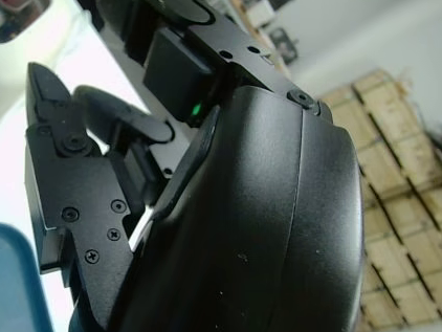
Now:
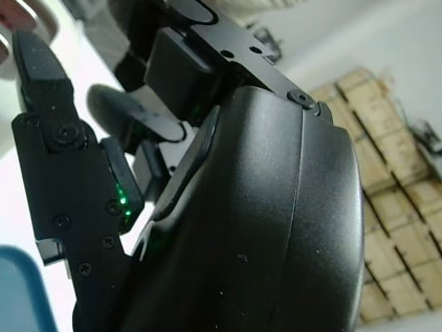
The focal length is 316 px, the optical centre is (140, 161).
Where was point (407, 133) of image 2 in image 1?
[425, 138]
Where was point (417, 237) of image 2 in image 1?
[431, 244]
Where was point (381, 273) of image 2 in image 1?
[392, 281]
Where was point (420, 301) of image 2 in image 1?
[431, 310]
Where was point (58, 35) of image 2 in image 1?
[51, 6]
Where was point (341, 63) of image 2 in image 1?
[358, 64]
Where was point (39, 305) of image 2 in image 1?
[32, 284]
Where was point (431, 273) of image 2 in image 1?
out of view
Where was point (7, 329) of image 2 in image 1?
out of view
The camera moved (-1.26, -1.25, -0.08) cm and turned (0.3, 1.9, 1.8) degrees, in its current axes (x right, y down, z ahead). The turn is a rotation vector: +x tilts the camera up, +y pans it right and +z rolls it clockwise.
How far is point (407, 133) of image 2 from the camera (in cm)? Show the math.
Same point in image 1: (425, 138)
Lens distortion: small
Corrected for the turn = (425, 138) rotated by (-0.3, -1.9, -1.8) degrees = (406, 132)
Shift in x = 406 − 407 = -1 px, too small to triangulate
Depth by eye ≈ 254.1 cm
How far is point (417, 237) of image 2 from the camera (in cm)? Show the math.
Same point in image 1: (431, 244)
Lens distortion: too large to triangulate
Depth by eye ≈ 255.4 cm
